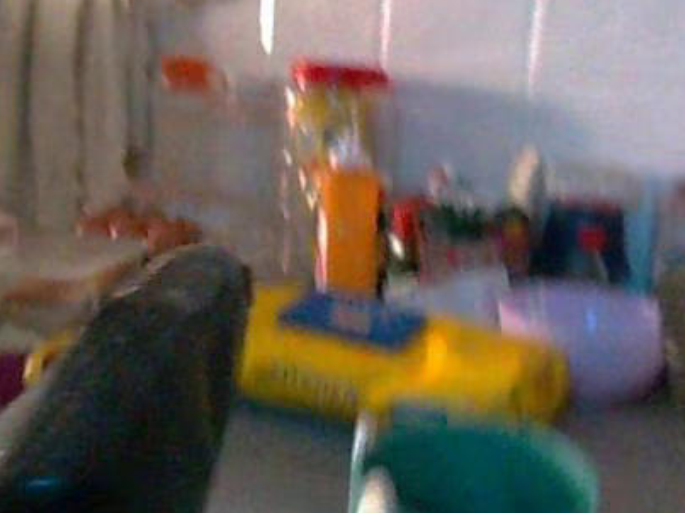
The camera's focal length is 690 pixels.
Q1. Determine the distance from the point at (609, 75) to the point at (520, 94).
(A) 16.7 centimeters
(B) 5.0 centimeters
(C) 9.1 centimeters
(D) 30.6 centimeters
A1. (C) 9.1 centimeters

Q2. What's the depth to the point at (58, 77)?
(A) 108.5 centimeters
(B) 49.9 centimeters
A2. (A) 108.5 centimeters

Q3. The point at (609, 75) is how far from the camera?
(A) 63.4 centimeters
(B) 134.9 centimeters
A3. (A) 63.4 centimeters

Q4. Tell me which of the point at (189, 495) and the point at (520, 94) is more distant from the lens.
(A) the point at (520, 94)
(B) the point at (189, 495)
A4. (A) the point at (520, 94)

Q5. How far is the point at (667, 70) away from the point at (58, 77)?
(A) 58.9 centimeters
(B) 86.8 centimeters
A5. (B) 86.8 centimeters

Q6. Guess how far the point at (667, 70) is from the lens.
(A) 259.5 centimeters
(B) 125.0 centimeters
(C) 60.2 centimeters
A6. (C) 60.2 centimeters

